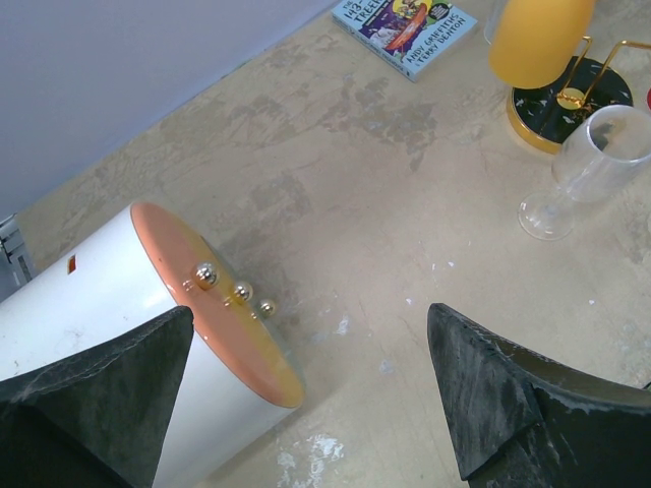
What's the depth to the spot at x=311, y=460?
About 445 mm
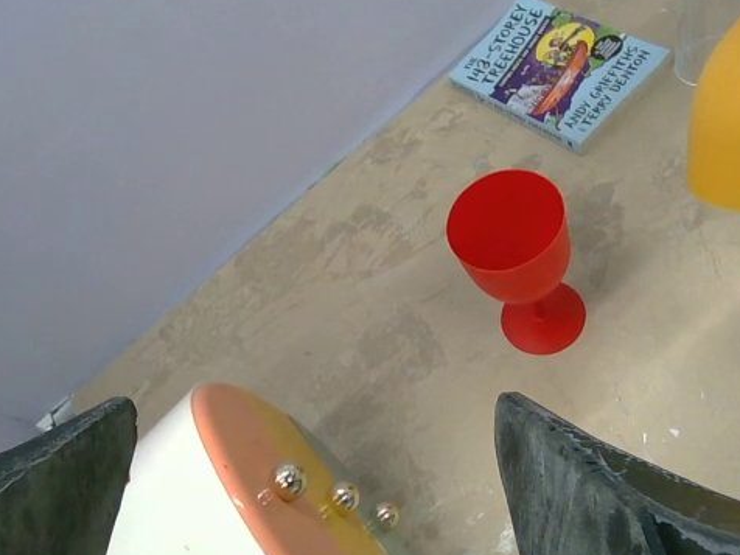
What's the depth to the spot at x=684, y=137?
About 593 mm
